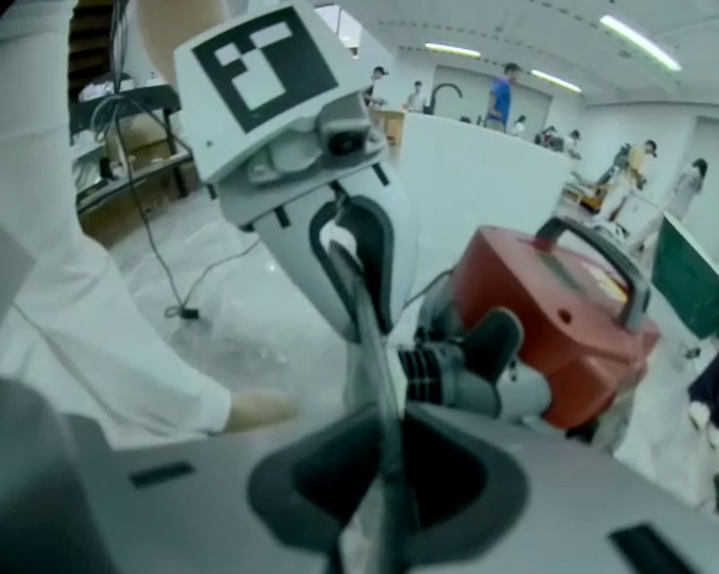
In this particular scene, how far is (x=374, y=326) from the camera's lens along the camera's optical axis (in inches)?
5.19

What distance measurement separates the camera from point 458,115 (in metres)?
4.70

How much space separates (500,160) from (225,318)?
114.8 cm

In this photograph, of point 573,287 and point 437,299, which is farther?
point 437,299

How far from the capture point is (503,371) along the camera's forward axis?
10.8 cm

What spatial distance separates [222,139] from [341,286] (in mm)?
99

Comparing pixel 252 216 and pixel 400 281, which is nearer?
pixel 252 216

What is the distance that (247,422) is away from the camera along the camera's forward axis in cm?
36.9

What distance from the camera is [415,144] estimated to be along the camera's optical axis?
0.78m

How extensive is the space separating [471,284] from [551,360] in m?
0.09

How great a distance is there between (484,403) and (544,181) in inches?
39.83

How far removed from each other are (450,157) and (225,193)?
0.91m

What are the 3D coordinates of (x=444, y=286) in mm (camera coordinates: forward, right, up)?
(229, 93, 1)

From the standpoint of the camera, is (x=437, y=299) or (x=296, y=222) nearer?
(x=296, y=222)

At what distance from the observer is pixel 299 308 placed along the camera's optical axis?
2.272 ft

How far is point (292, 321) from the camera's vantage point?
65.3 centimetres

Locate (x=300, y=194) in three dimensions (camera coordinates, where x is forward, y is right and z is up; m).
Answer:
(0.122, -0.034, 0.053)

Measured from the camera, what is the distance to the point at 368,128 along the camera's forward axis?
9.7cm

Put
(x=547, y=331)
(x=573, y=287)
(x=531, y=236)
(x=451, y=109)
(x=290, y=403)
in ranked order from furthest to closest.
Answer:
(x=451, y=109) → (x=290, y=403) → (x=531, y=236) → (x=573, y=287) → (x=547, y=331)

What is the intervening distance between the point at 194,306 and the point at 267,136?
31.59 inches

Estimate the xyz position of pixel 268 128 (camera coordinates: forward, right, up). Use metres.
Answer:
(0.086, -0.043, 0.071)

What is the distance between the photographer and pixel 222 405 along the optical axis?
35.9cm

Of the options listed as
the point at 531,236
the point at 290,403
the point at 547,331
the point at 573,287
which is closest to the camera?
the point at 547,331
